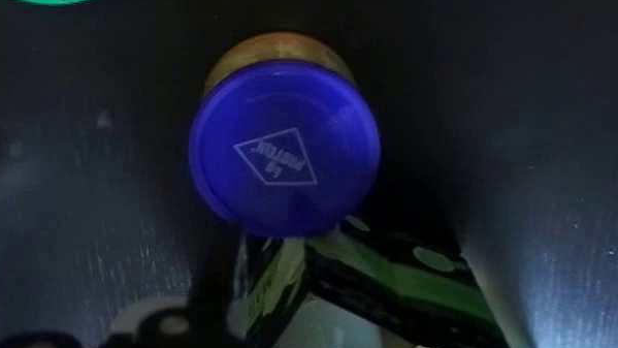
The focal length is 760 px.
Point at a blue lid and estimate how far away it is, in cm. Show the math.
Position in the image: (284, 134)
Edges: (189, 149), (379, 149)
Apparent span = 379 - 189 = 190 px
True span ≈ 8.6 cm
Distance from the camera = focal length * true span / apparent span = 760 * 8.6 / 190 = 34.4 cm
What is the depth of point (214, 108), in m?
0.336
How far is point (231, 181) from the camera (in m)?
0.349
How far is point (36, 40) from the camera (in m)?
0.385
